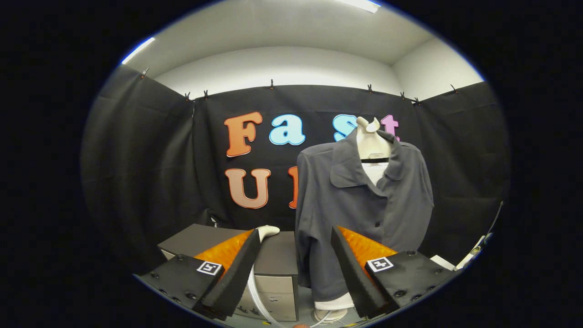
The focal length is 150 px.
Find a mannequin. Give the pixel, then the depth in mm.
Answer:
(371, 141), 379 mm

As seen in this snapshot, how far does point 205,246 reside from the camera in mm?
415

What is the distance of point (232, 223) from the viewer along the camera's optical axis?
3.447 feet

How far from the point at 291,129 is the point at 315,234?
0.82 metres

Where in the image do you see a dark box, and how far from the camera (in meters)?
[273, 259], 0.389 meters

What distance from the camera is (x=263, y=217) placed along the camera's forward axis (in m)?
1.02

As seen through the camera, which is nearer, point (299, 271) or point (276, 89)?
point (299, 271)

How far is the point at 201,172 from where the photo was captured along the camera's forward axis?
917 mm

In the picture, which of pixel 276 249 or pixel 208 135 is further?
pixel 208 135

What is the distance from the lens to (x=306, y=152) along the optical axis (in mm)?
397

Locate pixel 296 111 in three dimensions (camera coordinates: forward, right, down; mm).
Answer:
(981, 7, -442)

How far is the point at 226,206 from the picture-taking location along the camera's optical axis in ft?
3.37

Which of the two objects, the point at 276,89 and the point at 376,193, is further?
the point at 276,89

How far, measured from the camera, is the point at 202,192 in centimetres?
92.6

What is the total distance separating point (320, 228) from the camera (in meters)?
0.34

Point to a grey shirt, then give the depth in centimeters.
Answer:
[360, 205], 33.2 centimeters

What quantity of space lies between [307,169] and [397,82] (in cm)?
213.4

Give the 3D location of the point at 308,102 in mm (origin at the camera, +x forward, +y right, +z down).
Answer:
(976, 90, -529)

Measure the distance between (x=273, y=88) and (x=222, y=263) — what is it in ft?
3.87

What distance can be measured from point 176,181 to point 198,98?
764 mm
